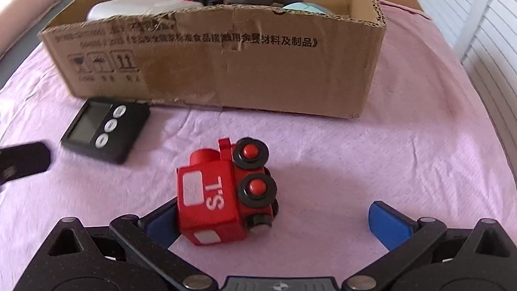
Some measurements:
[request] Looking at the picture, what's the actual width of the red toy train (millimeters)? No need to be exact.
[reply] about 48 millimeters
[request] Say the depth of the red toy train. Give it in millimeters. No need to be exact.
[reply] about 128 millimeters
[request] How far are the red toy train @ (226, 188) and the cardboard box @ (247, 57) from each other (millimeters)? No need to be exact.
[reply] about 75 millimeters
